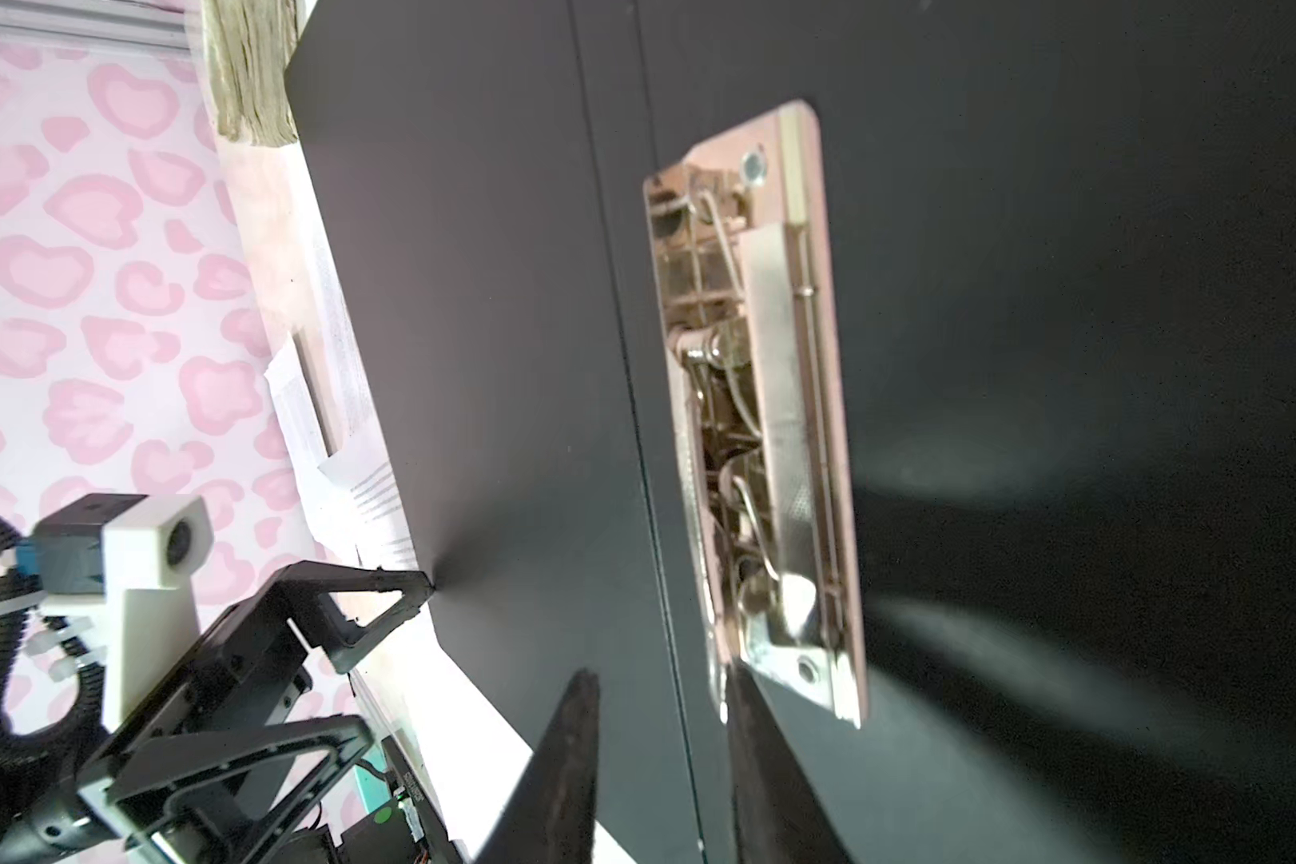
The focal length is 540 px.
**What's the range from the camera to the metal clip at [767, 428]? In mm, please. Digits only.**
94

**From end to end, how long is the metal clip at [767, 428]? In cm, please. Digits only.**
9.8

